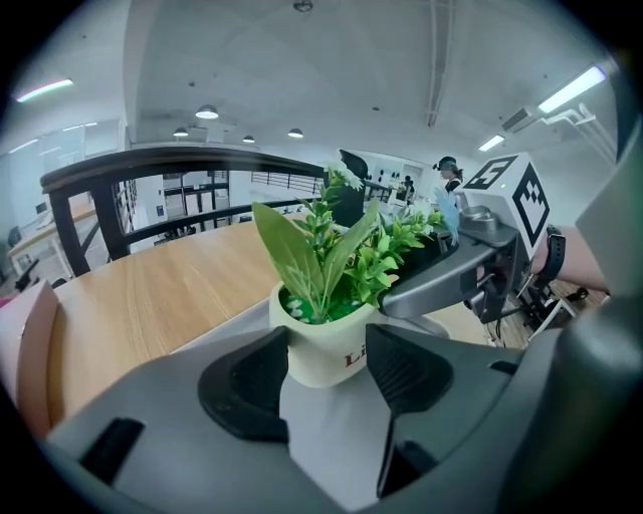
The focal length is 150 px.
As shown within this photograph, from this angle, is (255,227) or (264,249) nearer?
(264,249)

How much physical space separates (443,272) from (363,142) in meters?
6.174

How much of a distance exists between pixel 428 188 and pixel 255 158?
20.329 ft

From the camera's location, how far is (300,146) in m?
5.405

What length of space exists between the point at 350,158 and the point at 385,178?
6588mm

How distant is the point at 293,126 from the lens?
15.840ft

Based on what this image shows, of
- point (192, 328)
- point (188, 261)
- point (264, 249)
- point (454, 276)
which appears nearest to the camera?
point (454, 276)

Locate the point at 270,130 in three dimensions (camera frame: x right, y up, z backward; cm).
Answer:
(-221.5, 517.7, -511.3)

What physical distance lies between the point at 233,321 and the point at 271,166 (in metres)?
0.673

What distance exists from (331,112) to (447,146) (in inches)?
158.92

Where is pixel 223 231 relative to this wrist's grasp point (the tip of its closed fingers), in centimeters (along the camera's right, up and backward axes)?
(-32.7, 12.4, -31.9)

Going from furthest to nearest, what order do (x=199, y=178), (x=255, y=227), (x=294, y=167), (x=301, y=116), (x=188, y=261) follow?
(x=199, y=178), (x=301, y=116), (x=294, y=167), (x=255, y=227), (x=188, y=261)

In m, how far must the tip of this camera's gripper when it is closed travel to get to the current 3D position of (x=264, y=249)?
0.322

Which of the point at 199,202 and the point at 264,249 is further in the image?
the point at 199,202

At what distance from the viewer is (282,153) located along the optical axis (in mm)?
5793

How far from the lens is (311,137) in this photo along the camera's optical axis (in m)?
5.019

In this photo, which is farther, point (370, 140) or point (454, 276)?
point (370, 140)

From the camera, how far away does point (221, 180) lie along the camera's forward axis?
20.029 ft

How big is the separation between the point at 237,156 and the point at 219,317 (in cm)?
55.8

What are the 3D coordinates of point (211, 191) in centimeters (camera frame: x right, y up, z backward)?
(-542.2, 302.2, -605.2)

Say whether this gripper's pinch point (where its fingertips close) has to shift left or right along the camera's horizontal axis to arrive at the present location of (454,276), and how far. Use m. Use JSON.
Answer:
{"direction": "right", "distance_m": 0.076}

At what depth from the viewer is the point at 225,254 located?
0.327m

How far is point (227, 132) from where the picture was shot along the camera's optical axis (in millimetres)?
4502

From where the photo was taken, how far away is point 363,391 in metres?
0.127

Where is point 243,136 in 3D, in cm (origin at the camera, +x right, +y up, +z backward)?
(-350.3, 515.5, -519.1)

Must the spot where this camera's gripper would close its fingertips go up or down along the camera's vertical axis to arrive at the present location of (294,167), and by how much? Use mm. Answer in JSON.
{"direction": "up", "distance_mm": 512}

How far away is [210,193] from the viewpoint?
6.079 m
